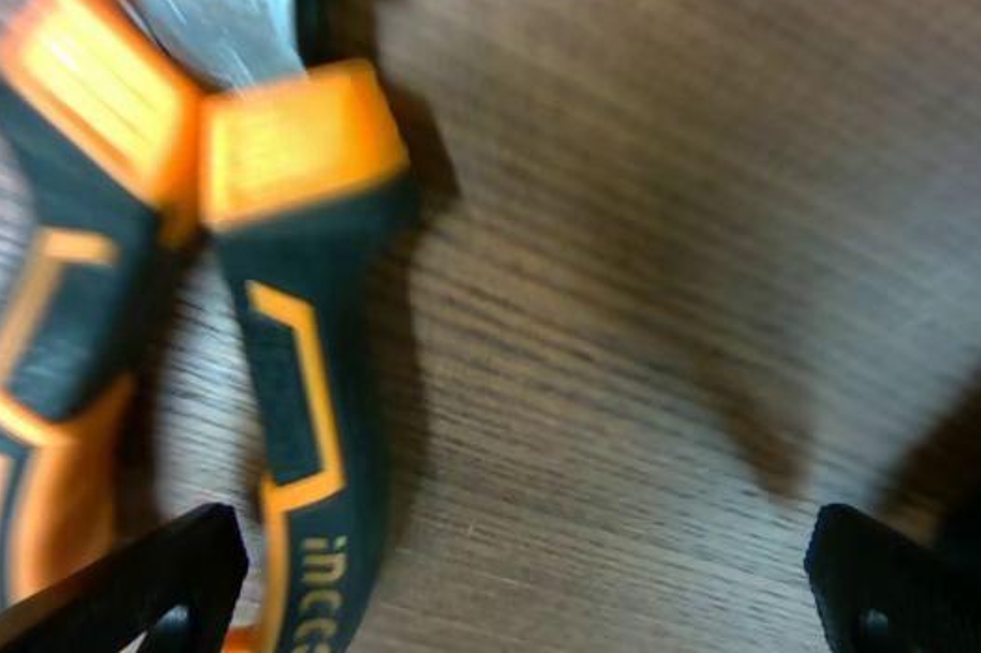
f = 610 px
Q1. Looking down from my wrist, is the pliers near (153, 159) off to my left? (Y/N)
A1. Y.

